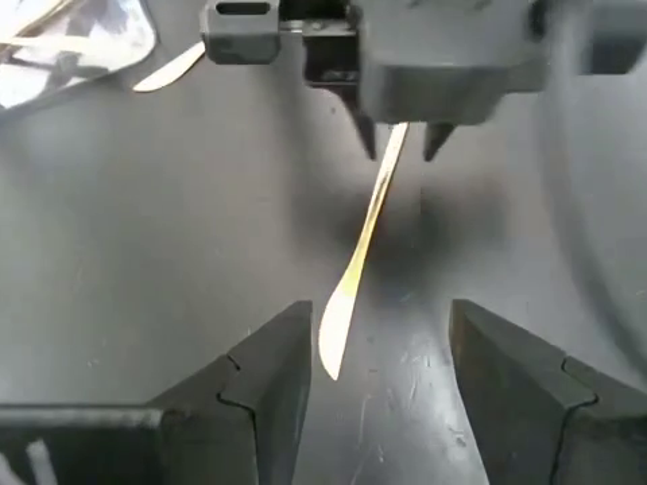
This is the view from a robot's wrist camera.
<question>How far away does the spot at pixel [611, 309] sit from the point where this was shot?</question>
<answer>0.236 metres</answer>
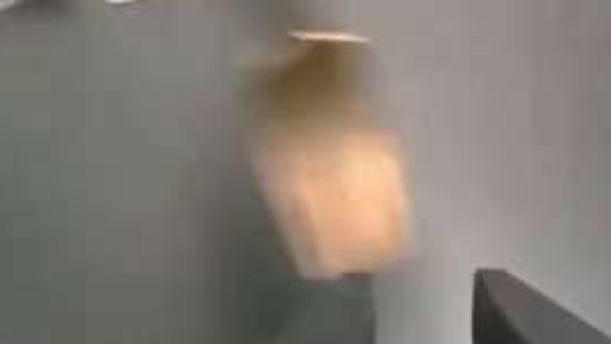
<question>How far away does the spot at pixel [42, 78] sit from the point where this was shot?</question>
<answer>0.354 metres</answer>
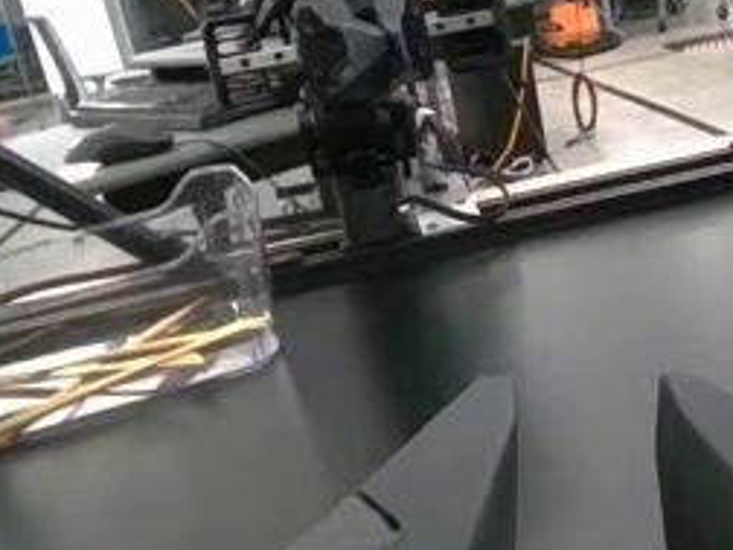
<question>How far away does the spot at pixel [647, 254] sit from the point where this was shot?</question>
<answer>0.634 metres</answer>
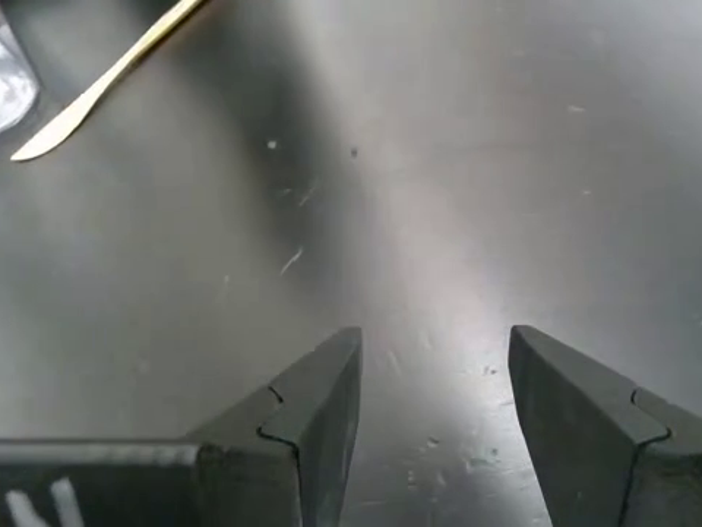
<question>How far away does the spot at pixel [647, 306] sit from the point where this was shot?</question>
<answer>0.192 metres</answer>
